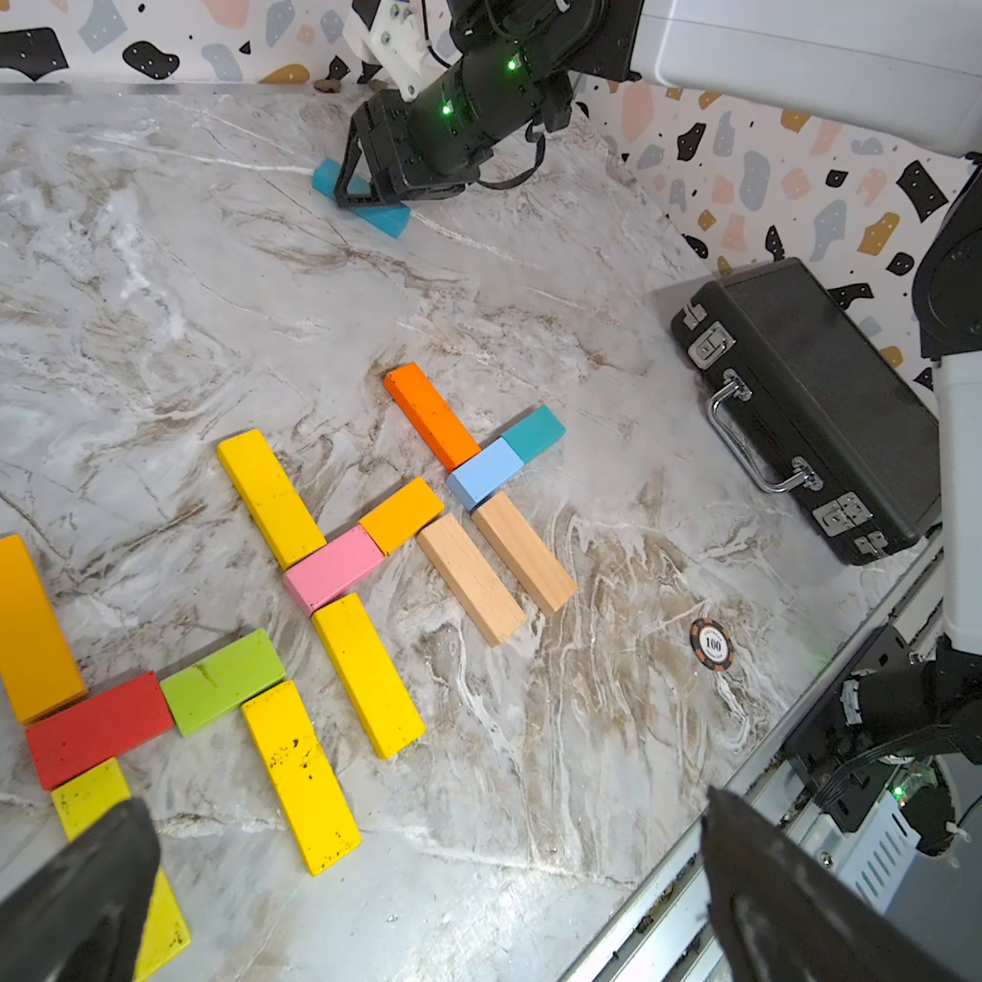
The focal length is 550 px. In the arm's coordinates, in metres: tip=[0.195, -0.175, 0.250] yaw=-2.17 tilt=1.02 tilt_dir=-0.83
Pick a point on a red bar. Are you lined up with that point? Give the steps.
Red bar: at (122, 718)
Spot straight below the gripper: (272, 837)
Error right in the picture ≈ -0.082 m
Error up in the picture ≈ 0.049 m
Picture right, in the arm's axes = (cos(yaw), sin(yaw)) = (cos(-2.17), sin(-2.17)) = (-0.564, -0.826)
Picture up, in the arm's axes = (-sin(yaw), cos(yaw)) = (0.826, -0.564)
Move = error right × picture right + error up × picture up = -0.082 × (-0.564, -0.826) + 0.049 × (0.826, -0.564) = (0.087, 0.040) m
Goal = tip + move = (0.195, -0.175) + (0.087, 0.040) = (0.282, -0.135) m
Distance to move = √(0.087² + 0.040²) = 0.096 m
Lined up (within 0.02 m)? 0.096 ≥ 0.02, so no
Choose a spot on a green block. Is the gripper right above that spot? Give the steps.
Green block: at (236, 673)
Spot straight below the gripper: (272, 837)
Error right in the picture ≈ -0.031 m
Error up in the picture ≈ 0.075 m
Picture right, in the arm's axes = (cos(yaw), sin(yaw)) = (cos(-2.17), sin(-2.17)) = (-0.564, -0.826)
Picture up, in the arm's axes = (-sin(yaw), cos(yaw)) = (0.826, -0.564)
Move = error right × picture right + error up × picture up = -0.031 × (-0.564, -0.826) + 0.075 × (0.826, -0.564) = (0.079, -0.017) m
Goal = tip + move = (0.195, -0.175) + (0.079, -0.017) = (0.274, -0.192) m
Distance to move = √(0.079² + (-0.017)²) = 0.081 m
Lined up (within 0.02 m)? 0.081 ≥ 0.02, so no
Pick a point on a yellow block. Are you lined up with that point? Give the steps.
Yellow block: at (302, 775)
Spot straight below the gripper: (272, 837)
Error right in the picture ≈ 0.010 m
Error up in the picture ≈ 0.028 m
Picture right, in the arm's axes = (cos(yaw), sin(yaw)) = (cos(-2.17), sin(-2.17)) = (-0.564, -0.826)
Picture up, in the arm's axes = (-sin(yaw), cos(yaw)) = (0.826, -0.564)
Move = error right × picture right + error up × picture up = 0.010 × (-0.564, -0.826) + 0.028 × (0.826, -0.564) = (0.017, -0.024) m
Goal = tip + move = (0.195, -0.175) + (0.017, -0.024) = (0.212, -0.199) m
Distance to move = √(0.017² + (-0.024)²) = 0.029 m
Lined up (within 0.02 m)? 0.029 ≥ 0.02, so no
